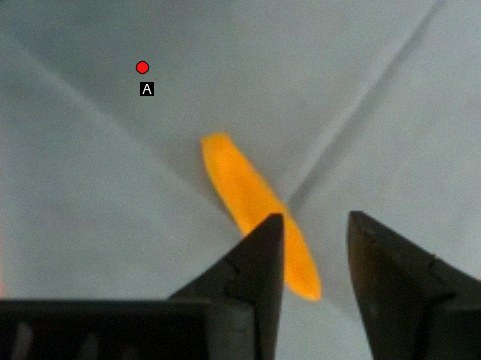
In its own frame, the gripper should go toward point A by 2 inches to the left and 2 inches up.
